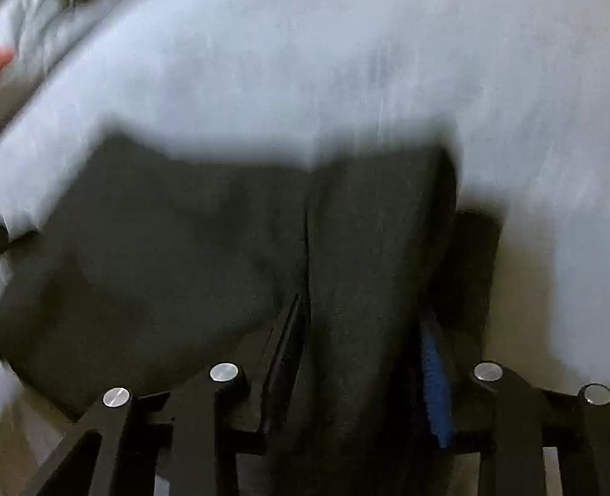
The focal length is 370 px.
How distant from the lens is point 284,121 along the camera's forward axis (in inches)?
10.69

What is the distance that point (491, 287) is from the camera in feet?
0.53

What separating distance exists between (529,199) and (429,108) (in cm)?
9.9

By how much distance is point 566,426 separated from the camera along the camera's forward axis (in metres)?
0.06

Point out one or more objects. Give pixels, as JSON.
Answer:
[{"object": "pants", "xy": [358, 296]}]

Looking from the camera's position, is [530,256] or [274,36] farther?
[274,36]

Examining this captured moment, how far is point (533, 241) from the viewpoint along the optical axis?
0.17 metres

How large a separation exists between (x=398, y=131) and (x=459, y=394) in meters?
0.19

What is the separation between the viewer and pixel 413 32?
0.966 feet

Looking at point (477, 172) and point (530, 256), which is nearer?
point (530, 256)

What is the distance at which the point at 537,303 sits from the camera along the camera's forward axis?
0.487ft

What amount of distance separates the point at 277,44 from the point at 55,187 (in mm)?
290

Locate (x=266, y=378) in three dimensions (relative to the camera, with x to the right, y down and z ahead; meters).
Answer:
(-0.009, 0.031, 0.083)

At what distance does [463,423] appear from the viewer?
0.217ft

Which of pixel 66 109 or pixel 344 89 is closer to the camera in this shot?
pixel 344 89

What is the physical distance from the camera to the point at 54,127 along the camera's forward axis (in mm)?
452

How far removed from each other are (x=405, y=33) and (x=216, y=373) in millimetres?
333

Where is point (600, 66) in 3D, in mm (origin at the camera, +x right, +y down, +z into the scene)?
(244, -147, 210)
